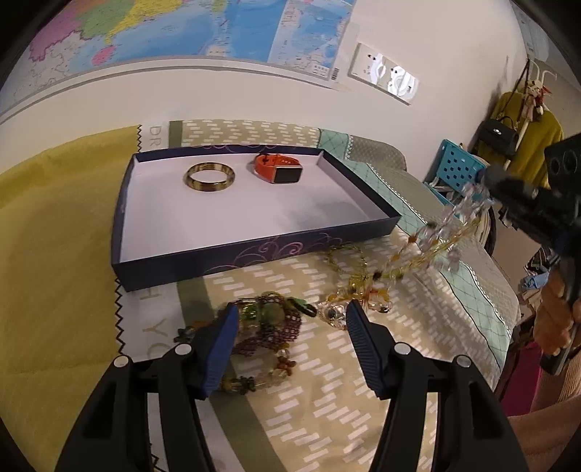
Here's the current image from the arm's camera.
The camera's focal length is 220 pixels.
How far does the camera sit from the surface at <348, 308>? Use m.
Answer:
I'd estimate 0.114 metres.
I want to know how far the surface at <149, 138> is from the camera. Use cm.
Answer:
I'd say 26.2 centimetres.
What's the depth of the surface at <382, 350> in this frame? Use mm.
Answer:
Estimated at 75 millimetres.
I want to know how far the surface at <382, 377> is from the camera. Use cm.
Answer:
About 6.5 centimetres from the camera.
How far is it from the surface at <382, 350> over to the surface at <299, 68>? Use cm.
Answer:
Around 44.1 centimetres.
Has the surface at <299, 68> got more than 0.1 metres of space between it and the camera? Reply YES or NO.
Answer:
YES
